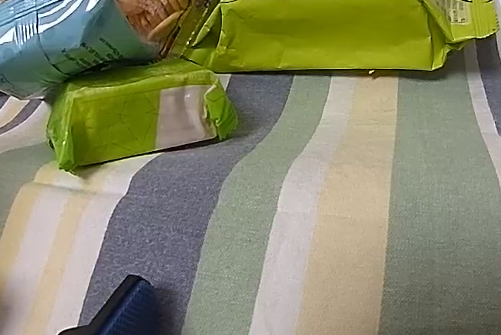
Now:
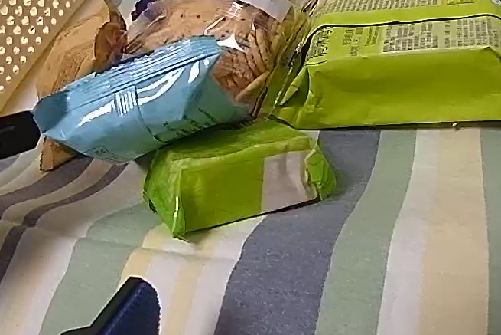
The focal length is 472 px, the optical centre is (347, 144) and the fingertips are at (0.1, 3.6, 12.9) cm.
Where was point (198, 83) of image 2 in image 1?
[99, 10]
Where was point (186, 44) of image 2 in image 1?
out of view
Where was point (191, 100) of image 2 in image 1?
[91, 27]
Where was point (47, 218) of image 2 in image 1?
out of view
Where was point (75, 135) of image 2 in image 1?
out of view
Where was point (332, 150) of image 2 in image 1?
[241, 94]
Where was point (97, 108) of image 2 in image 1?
[0, 35]
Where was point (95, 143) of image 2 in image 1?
out of view
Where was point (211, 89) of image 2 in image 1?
[114, 19]
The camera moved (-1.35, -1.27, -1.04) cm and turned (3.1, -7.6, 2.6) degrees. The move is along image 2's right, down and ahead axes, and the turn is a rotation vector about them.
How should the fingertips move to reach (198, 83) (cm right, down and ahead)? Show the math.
Match in image 1: (99, 10)
Lens distortion: too large to triangulate
Estimated depth ≈ 16.4 cm
Right of the camera ≈ -5.4 cm
Down from the camera ≈ -2.2 cm
Offset = (right, down, depth) − fingertips = (-5.4, -2.2, 16.4) − (0.1, 3.6, 12.9) = (-5.5, -5.8, 3.5) cm
If I closed now, would that point be between the fingertips? no
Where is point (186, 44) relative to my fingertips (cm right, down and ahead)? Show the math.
Match in image 1: out of view, so can't triangulate
Estimated depth ≈ 16.7 cm
Right of the camera ≈ -6.1 cm
Down from the camera ≈ -3.7 cm
Offset = (right, down, depth) − fingertips = (-6.1, -3.7, 16.7) − (0.1, 3.6, 12.9) = (-6.2, -7.3, 3.8) cm
If I closed now, would that point be between the fingertips? no
